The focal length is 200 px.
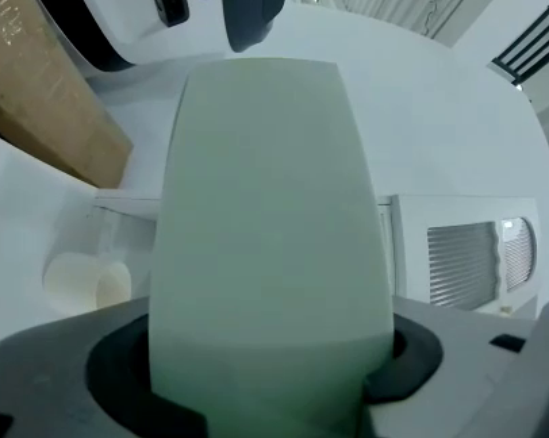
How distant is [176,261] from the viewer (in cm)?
7.4

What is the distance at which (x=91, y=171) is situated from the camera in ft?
1.038

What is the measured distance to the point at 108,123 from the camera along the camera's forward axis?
1.125 feet

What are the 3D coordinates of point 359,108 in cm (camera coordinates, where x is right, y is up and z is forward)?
(29.9, 37.3, 61.7)

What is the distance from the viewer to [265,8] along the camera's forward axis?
0.928 feet

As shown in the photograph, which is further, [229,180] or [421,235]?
[421,235]

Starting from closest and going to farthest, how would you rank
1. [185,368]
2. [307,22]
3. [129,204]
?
1. [185,368]
2. [129,204]
3. [307,22]

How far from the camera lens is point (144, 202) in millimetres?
275

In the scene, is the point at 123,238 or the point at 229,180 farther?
the point at 123,238

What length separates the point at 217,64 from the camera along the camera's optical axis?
0.320 ft

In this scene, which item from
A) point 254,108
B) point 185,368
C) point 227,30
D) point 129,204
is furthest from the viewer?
point 227,30

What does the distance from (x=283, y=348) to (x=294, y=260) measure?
0.106 feet

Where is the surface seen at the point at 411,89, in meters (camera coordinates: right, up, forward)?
(0.597, 0.527, 0.674)

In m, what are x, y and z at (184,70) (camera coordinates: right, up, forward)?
(-0.315, 0.512, 0.560)

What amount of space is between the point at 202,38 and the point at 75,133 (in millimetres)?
341

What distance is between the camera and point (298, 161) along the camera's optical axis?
0.089 m

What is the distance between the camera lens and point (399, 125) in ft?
2.064

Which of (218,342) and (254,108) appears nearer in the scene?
(218,342)

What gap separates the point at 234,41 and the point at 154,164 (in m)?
0.387

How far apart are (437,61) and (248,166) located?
1.409 metres

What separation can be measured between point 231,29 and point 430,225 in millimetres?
555

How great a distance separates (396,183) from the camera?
1.923 feet

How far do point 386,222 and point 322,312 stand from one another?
0.980ft
